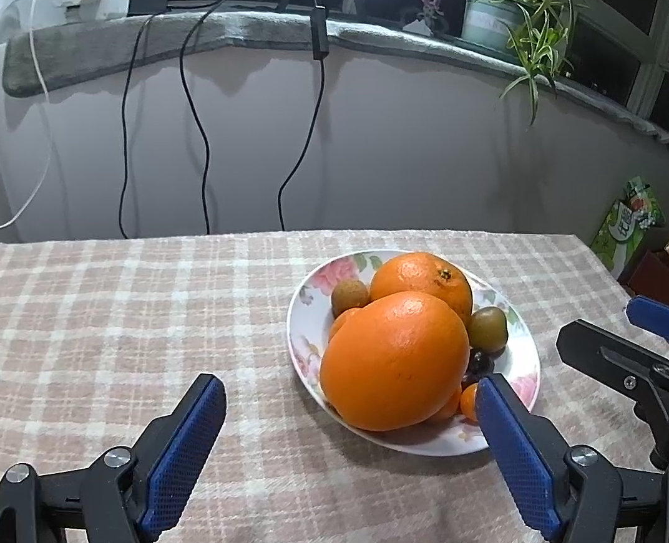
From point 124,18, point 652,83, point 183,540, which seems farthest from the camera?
point 652,83

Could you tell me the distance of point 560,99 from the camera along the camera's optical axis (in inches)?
20.72

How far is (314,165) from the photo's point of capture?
0.523 metres

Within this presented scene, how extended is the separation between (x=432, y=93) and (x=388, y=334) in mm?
439

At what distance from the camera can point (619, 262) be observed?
70.9 cm

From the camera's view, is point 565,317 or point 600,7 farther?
point 600,7

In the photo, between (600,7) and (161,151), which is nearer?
(161,151)

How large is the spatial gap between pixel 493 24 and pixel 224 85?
0.424 metres

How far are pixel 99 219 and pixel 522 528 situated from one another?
23.44 inches

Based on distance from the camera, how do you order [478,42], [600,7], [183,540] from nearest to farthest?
1. [183,540]
2. [478,42]
3. [600,7]

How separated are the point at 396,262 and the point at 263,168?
1.031ft

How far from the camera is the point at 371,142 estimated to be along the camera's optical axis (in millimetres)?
519

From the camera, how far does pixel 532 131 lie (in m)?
0.561

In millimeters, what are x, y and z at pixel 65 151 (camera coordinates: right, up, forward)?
(-360, 161, 403)

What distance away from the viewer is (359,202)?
581 millimetres

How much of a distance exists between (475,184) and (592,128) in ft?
0.936

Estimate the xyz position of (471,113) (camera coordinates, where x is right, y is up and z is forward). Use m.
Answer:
(0.204, 0.240, 0.518)

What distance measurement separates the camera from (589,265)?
1.371 ft

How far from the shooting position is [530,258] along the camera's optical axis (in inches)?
16.04

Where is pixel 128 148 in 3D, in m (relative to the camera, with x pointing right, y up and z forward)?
(-0.270, 0.161, 0.433)

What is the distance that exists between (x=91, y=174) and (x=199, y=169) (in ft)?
0.516

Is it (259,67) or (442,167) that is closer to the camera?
(259,67)

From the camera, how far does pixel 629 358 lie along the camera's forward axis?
0.350ft
